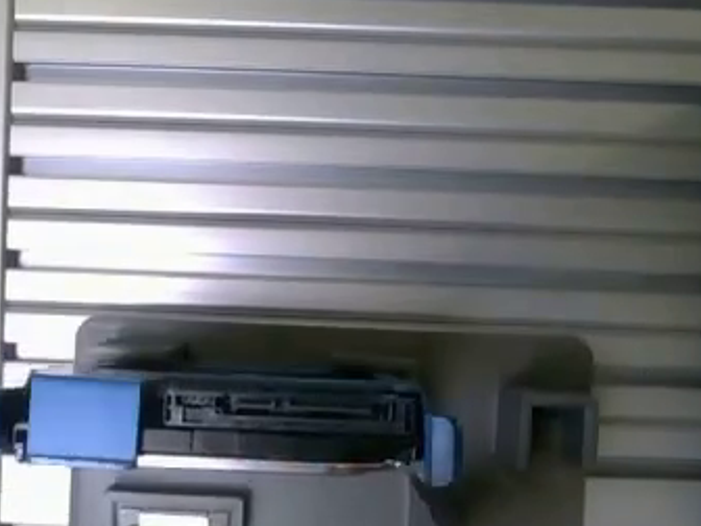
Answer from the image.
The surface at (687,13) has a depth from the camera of 364 mm.
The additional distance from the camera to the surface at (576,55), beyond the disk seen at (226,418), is 167 mm.
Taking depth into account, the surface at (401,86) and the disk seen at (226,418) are 203 mm apart.
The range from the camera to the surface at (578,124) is 359 mm.
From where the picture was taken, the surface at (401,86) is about 357 mm away.
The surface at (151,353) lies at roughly 341 mm from the camera.
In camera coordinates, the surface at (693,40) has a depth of 364 mm.
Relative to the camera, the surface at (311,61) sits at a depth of 356 mm.
